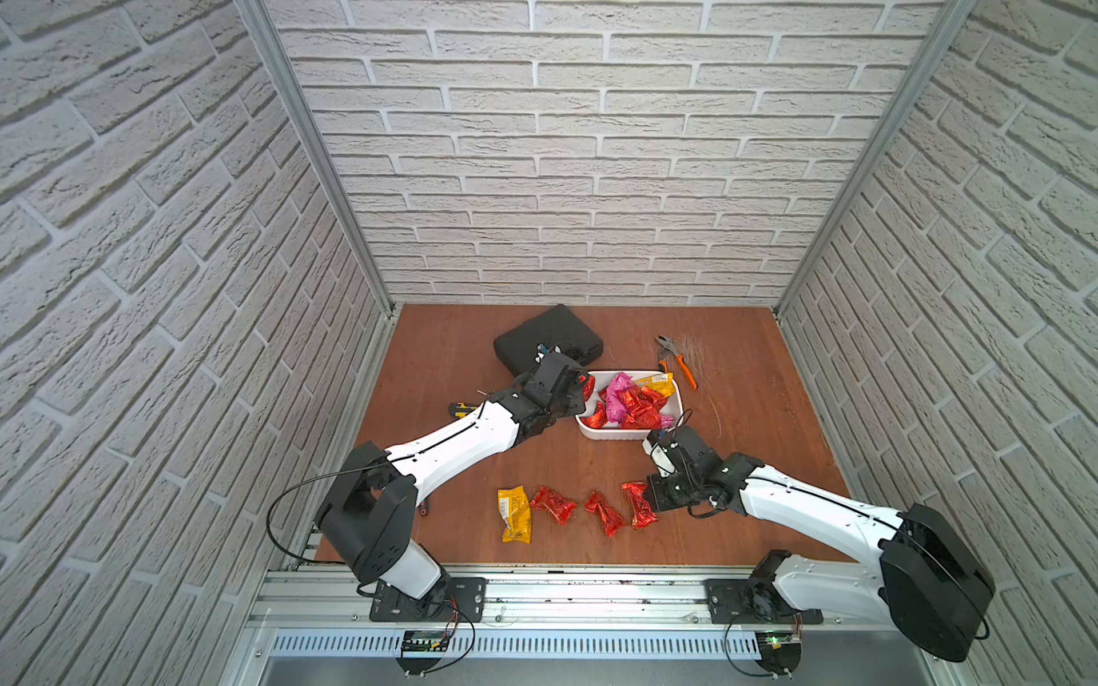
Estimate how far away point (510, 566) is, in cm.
82.0
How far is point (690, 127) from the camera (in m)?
0.876
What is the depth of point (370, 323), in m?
1.190
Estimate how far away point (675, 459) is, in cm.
69.1
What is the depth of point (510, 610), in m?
0.749
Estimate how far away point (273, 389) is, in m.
0.782
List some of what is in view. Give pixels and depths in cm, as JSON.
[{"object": "yellow tea bag packet", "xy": [514, 505], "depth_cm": 81.2}, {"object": "magenta tea bag packet", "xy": [620, 381], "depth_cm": 98.2}, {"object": "red tea bag packet", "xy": [560, 509], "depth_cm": 82.7}, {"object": "small yellow tea bag", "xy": [662, 382], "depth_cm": 96.9}, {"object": "orange handled pliers", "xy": [667, 345], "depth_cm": 113.6}]
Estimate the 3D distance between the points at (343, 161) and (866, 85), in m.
1.100
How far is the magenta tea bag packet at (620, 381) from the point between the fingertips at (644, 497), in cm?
26.4
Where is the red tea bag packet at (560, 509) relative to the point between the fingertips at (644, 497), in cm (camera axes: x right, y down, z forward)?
-17.2, 1.6, -2.2
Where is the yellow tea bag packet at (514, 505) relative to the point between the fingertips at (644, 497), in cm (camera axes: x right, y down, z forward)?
-26.2, 0.4, -3.6
